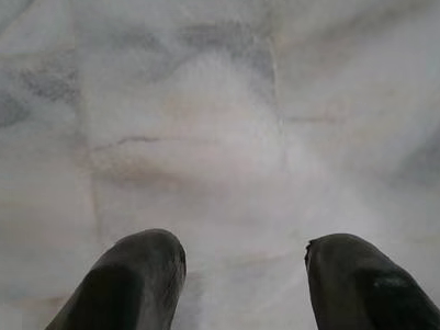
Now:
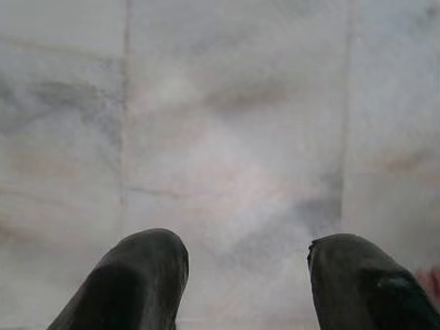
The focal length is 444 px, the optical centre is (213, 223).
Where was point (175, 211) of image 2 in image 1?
[336, 135]
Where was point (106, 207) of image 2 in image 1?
[266, 140]
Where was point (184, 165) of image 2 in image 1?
[340, 87]
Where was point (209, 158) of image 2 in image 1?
[364, 78]
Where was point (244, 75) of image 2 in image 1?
out of view
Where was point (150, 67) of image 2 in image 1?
out of view
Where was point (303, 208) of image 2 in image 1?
out of view
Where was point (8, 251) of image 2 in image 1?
[171, 197]
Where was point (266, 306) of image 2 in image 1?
out of view
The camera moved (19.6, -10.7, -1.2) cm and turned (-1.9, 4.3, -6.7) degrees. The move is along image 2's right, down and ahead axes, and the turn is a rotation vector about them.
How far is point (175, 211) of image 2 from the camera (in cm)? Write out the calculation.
Same point in image 1: (336, 135)
Lens distortion: small
With the camera's turn undone = (336, 135) rotated by (1.9, -4.3, 6.7) degrees = (312, 134)
Parallax in x = 312 - 175 = 137 px
Pixels from centre = 312 - 213 = 99 px
Depth = (focal length * move right - pixels from centre * move ahead) / parallax = (444 * 19.6 - 99 * (-1.2)) / 137 = (8702.4 - (-118.8)) / 137 = 8821.2 / 137 = 64.4 cm
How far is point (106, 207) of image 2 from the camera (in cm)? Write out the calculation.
Same point in image 1: (266, 140)
Lens distortion: small
With the camera's turn undone = (266, 140) rotated by (1.9, -4.3, 6.7) degrees = (243, 130)
Parallax in x = 243 - 106 = 137 px
Pixels from centre = 243 - 213 = 30 px
Depth = (focal length * move right - pixels from centre * move ahead) / parallax = (444 * 19.6 - 30 * (-1.2)) / 137 = (8702.4 - (-36)) / 137 = 8738.4 / 137 = 63.8 cm
